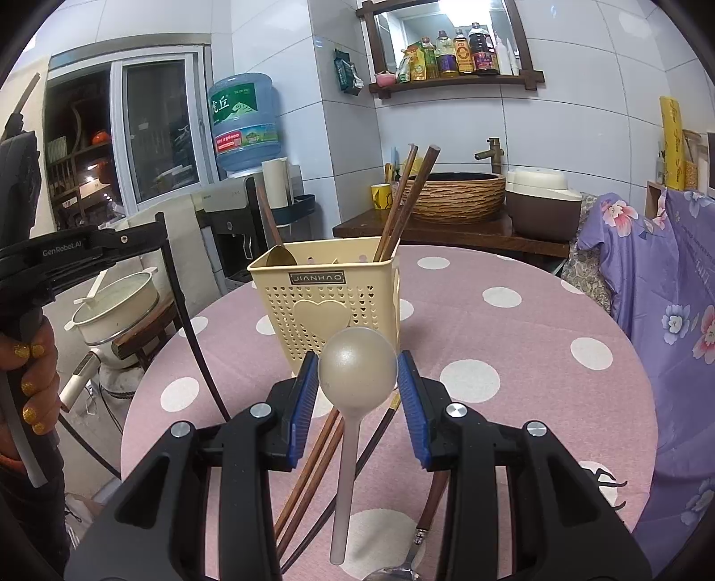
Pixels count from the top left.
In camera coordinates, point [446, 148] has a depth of 104.0 cm.
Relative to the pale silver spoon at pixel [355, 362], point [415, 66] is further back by 72.9 cm.
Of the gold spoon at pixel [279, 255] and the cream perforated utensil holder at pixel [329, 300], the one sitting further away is the gold spoon.
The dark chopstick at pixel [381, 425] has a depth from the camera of 24.7 cm.
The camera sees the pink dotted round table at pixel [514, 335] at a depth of 33.2 cm.
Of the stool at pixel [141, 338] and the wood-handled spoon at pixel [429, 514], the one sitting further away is the stool.
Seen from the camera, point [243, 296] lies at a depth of 55.6 cm.
